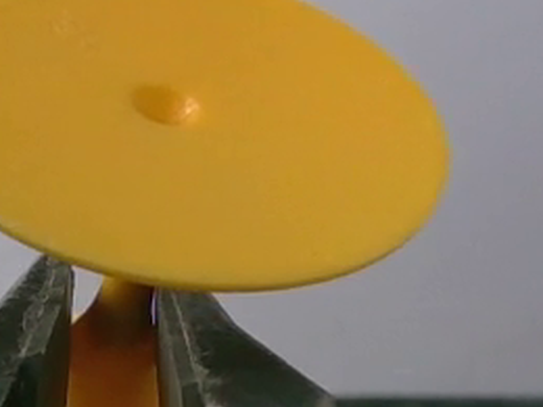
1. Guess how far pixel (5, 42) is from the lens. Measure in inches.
4.4 in
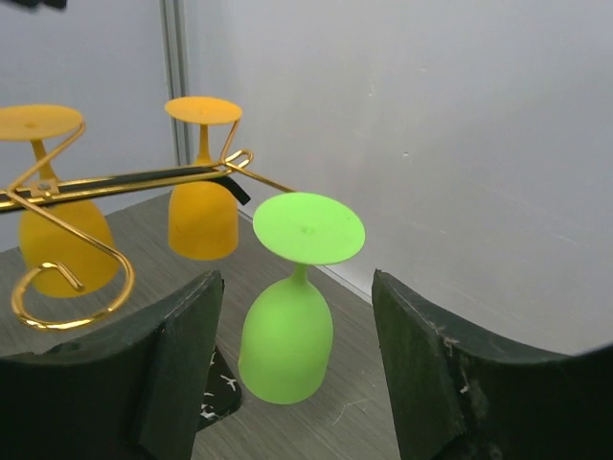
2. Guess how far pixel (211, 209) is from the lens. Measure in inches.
16.2 in
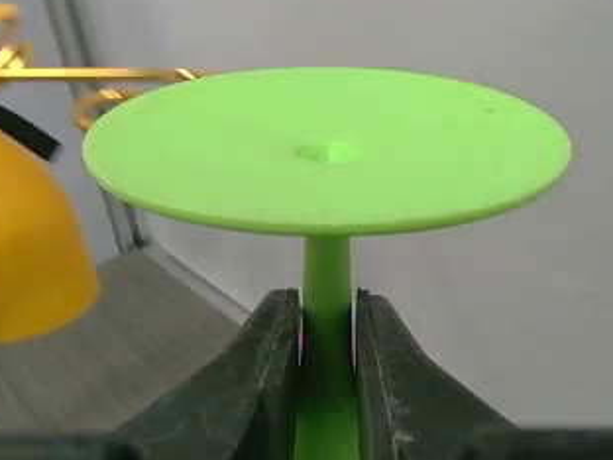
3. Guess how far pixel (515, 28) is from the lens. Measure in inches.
12.5 in
